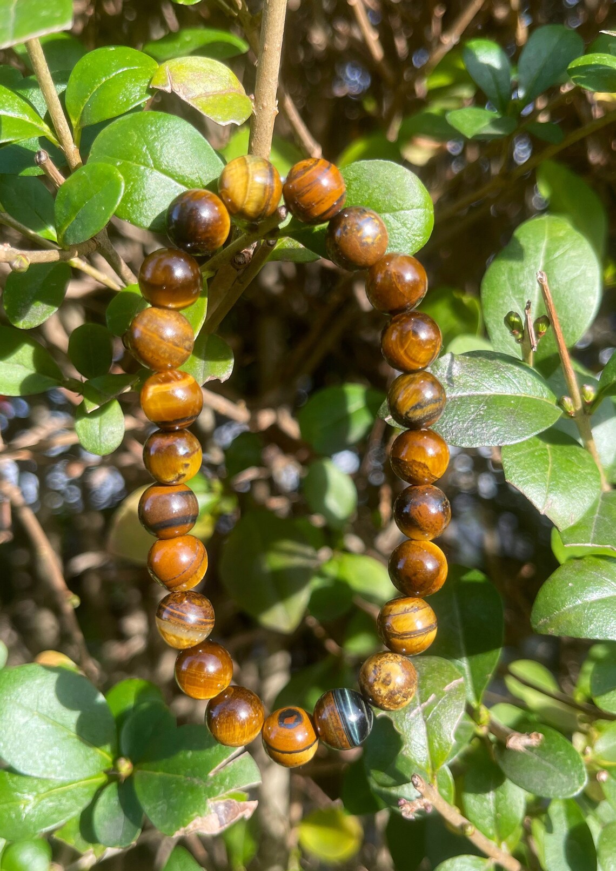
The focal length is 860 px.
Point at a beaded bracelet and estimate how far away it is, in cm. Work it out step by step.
Pixel: (186, 456)
Edge pixels: (264, 160), (303, 761)
Size in the image = sqrt((303 - 264)**2 + (761 - 160)**2) = 602 px
Real size ~ 8.2 cm
Depth = focal length * real size / size in the image = 860 * 8.2 / 602 = 11.7 cm
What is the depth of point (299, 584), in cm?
17.1
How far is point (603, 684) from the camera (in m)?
0.134
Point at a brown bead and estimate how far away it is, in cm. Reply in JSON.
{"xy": [314, 191], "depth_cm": 10.6}
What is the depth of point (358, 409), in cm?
16.7
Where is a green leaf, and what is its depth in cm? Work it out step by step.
Pixel: (523, 285)
Edge pixels: (500, 349), (573, 229)
Size in the image = sqrt((573 - 500)**2 + (349 - 229)**2) = 140 px
Real size ~ 2.3 cm
Depth = focal length * real size / size in the image = 860 * 2.3 / 140 = 14.1 cm
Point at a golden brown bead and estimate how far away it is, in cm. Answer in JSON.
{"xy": [250, 187], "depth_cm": 10.5}
